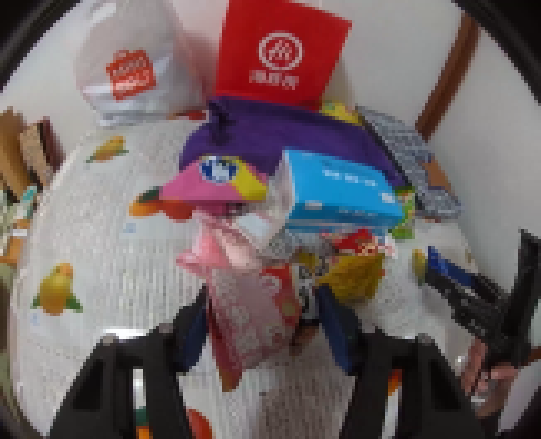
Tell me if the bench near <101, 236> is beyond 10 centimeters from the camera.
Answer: yep
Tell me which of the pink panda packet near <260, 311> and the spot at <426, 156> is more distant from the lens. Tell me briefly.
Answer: The spot at <426, 156>.
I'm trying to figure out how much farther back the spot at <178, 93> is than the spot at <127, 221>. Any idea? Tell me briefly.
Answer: The spot at <178, 93> sits 9.5 centimeters further back.
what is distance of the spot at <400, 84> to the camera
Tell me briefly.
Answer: 42.0 centimeters from the camera.
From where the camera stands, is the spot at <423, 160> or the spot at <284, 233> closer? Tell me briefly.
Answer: That's the spot at <284, 233>.
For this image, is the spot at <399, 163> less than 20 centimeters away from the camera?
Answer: nope
